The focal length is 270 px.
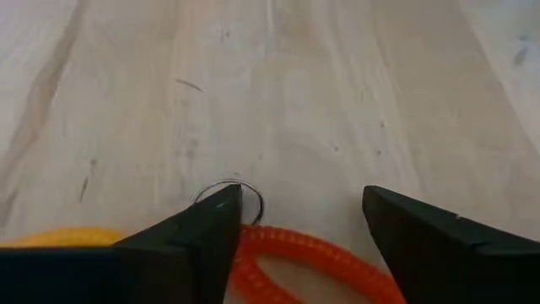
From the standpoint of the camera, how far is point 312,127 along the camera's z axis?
129 millimetres

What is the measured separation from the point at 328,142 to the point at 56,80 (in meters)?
0.135

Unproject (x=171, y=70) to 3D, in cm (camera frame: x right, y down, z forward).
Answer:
(-5.0, -4.2, 13.9)

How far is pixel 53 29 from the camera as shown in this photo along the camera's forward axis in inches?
5.77

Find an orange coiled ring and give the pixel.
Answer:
[312, 254]

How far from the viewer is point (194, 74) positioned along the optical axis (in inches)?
5.44

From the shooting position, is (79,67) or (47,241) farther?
(79,67)

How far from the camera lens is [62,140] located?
12.0 cm

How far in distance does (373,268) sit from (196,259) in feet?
0.219

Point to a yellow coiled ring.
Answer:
[59, 236]

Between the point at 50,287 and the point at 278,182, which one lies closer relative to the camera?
the point at 50,287

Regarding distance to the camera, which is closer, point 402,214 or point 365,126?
point 402,214

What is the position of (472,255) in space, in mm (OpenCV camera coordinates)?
(42, 21, 57)

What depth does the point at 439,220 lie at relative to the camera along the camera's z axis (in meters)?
0.071

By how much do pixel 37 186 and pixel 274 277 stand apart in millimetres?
102

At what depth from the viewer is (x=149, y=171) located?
0.381ft

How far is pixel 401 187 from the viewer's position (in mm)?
118

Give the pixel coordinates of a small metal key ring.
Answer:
[261,203]

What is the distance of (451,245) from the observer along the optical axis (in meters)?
0.063
